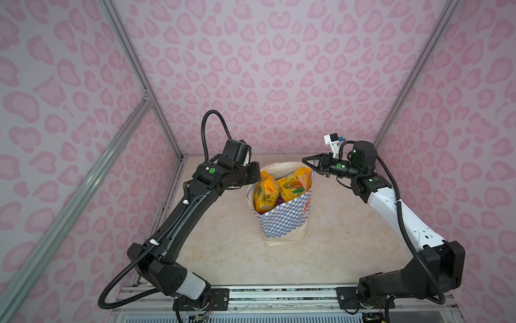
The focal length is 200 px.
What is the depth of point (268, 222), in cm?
72.5
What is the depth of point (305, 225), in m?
0.866
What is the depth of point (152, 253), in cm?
40.4
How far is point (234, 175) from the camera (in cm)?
52.2
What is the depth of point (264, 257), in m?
0.846
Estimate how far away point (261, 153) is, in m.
1.266
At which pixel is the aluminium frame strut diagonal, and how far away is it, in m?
(119, 134), 0.750 m
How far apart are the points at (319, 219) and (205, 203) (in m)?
0.656
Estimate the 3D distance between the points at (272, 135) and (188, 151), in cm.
52.9
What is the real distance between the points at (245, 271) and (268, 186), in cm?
36.7
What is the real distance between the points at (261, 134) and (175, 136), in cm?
49.0
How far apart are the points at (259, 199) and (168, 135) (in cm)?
67.1
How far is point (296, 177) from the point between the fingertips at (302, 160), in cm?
15.6
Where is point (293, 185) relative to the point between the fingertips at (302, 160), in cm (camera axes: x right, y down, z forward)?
-1.8, 10.0, 12.2
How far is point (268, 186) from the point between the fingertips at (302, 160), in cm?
16.0
